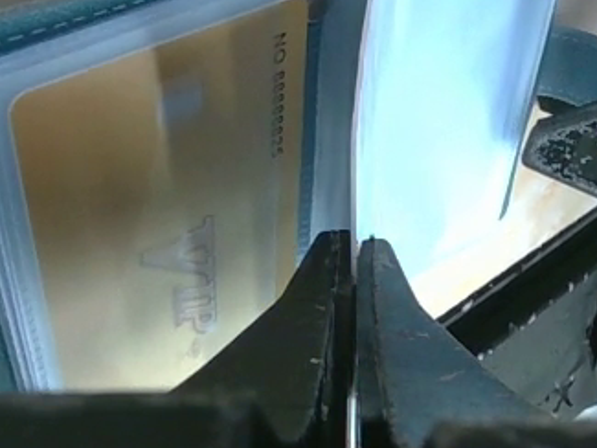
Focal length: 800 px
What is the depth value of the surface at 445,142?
about 19.0 cm
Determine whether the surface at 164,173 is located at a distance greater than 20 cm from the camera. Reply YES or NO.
NO
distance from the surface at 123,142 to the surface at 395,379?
about 7.0 cm
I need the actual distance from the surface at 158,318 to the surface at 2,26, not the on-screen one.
about 7.0 cm
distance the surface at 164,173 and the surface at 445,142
about 7.7 cm
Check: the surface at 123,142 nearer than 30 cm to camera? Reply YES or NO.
YES
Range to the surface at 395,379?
about 8.2 cm
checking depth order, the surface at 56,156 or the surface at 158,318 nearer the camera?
the surface at 56,156
